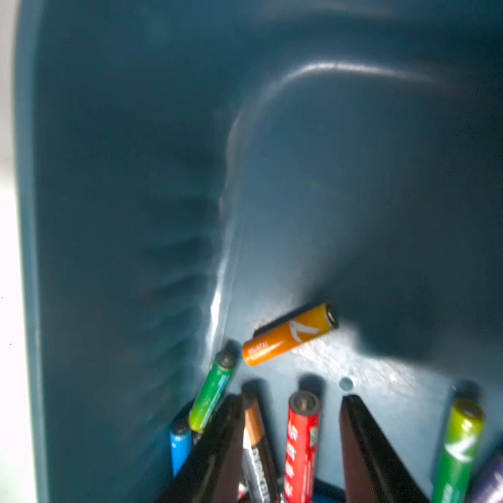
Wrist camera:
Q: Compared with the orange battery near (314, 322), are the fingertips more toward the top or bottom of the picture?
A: The fingertips are closer to the bottom edge than the orange battery near (314, 322).
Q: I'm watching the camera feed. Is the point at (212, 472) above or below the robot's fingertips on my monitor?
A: The point at (212, 472) appears below the robot's fingertips in the picture.
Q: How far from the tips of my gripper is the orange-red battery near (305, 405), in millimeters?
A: Around 27 millimeters, I'd say.
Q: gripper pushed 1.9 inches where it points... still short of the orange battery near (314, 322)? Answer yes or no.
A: no
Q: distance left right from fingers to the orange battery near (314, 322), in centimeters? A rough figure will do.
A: About 1 centimeter right.
